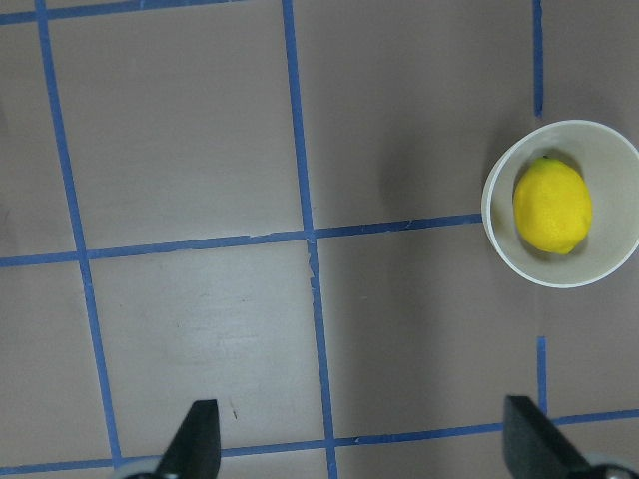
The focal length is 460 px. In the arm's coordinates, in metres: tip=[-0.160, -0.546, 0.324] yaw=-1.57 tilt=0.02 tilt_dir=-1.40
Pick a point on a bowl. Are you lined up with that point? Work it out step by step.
Bowl: at (591, 147)
Where the gripper would land: (330, 261)
Offset right in the image ≈ 0.244 m
Offset up in the image ≈ 0.109 m
Image right, in the arm's axes = (cos(yaw), sin(yaw)) = (cos(-1.57), sin(-1.57)) = (0.001, -1.000)
Image up, in the arm's axes = (-sin(yaw), cos(yaw)) = (1.000, 0.001)
Move = offset right × image right + offset up × image up = 0.244 × (0.001, -1.000) + 0.109 × (1.000, 0.001) = (0.109, -0.244) m
Goal = tip + move = (-0.160, -0.546) + (0.109, -0.244) = (-0.051, -0.790) m
Length of the move = √(0.109² + (-0.244)²) = 0.267 m
Lined up (within 0.02 m)? 0.267 ≥ 0.02, so no
